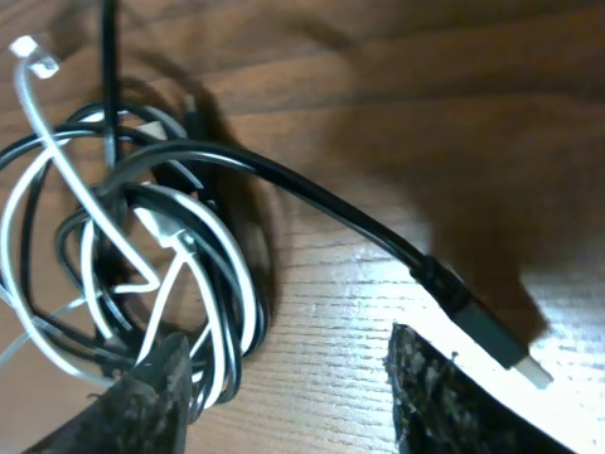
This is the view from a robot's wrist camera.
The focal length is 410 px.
sensor-to-surface at [330, 271] distance: 12.7 centimetres
lens-to-surface at [422, 52] distance: 9.8 centimetres
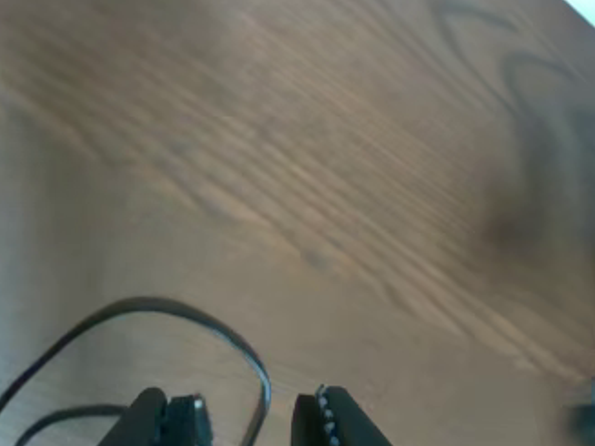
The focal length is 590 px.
sensor-to-surface at [8, 323] distance: 33.0 centimetres
lens-to-surface at [246, 133] distance: 41.4 centimetres
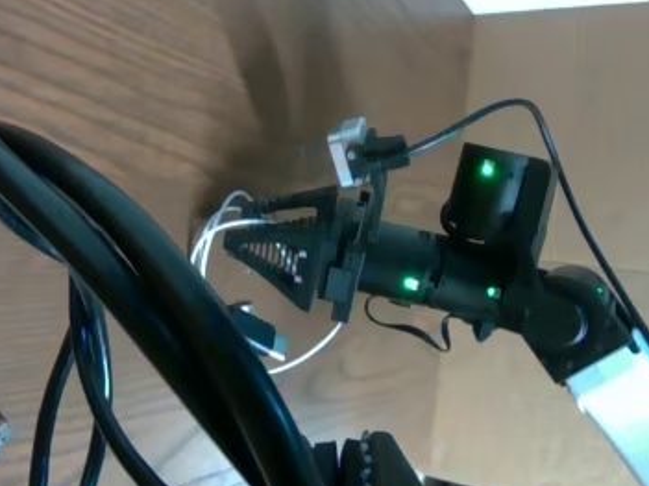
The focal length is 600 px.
sensor-to-surface at [415, 128] distance: 83.7 centimetres
lens-to-surface at [644, 335] distance: 39.8 centimetres
